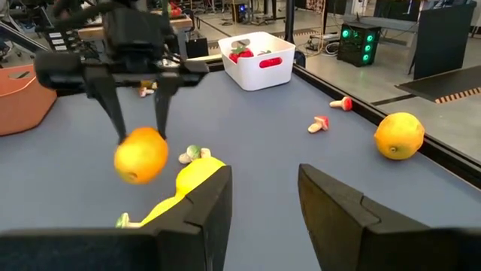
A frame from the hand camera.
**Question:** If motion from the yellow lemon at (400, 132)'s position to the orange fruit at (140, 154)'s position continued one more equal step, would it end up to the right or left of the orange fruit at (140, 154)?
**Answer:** Left

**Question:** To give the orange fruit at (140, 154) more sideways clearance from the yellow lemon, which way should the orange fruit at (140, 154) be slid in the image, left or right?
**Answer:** Left

